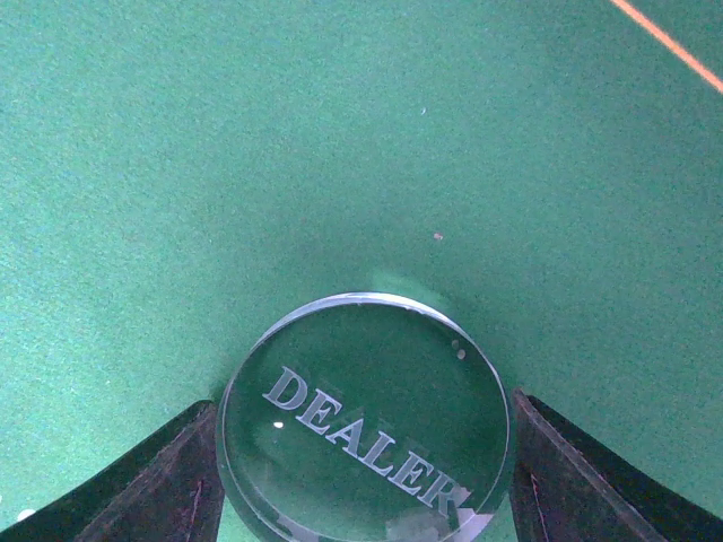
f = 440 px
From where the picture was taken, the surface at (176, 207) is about 3.5 inches away.
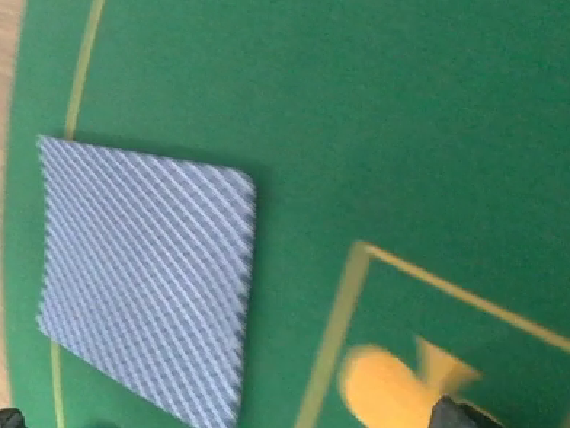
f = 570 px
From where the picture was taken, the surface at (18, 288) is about 7.5 inches away.
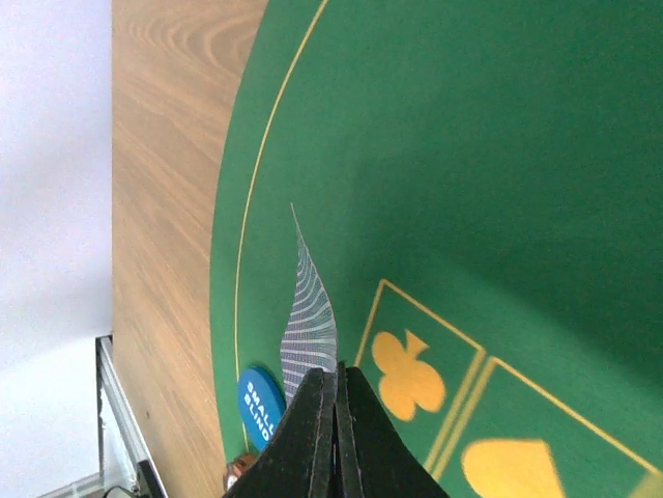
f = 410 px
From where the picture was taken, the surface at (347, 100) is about 5.9 inches away.
